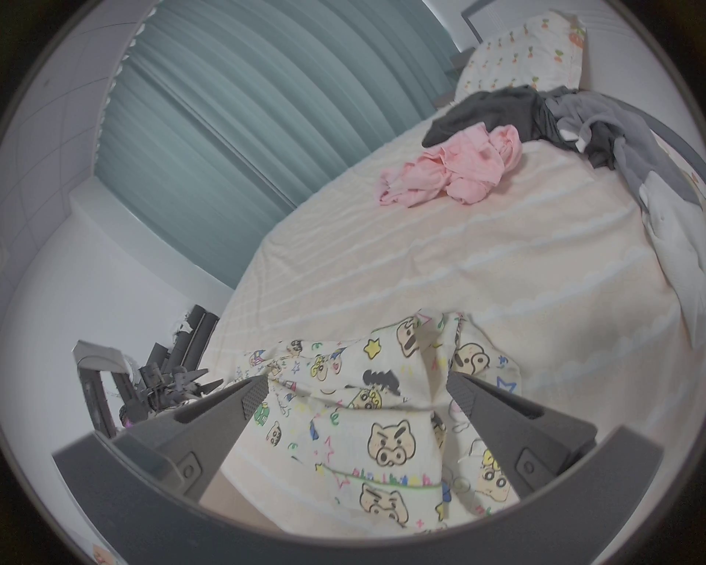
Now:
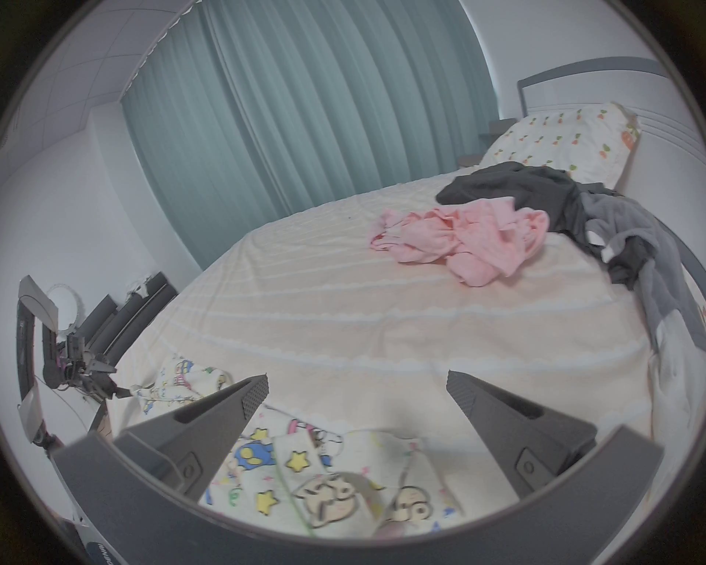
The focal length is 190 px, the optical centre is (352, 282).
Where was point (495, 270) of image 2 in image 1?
[486, 184]
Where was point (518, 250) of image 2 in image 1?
[498, 162]
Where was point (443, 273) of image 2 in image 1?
[447, 202]
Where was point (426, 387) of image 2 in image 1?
[457, 282]
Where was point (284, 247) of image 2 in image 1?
[305, 235]
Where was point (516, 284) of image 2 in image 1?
[508, 191]
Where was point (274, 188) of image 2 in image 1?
[272, 191]
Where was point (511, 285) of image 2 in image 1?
[504, 192]
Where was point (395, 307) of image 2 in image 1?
[416, 239]
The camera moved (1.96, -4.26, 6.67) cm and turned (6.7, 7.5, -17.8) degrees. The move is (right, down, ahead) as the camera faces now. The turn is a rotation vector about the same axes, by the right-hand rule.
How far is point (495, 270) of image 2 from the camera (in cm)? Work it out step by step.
Same point in image 1: (486, 184)
Lens distortion: too large to triangulate
Depth ≈ 22.8 cm
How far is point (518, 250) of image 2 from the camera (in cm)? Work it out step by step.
Same point in image 1: (498, 162)
Lens distortion: too large to triangulate
Depth ≈ 19.6 cm
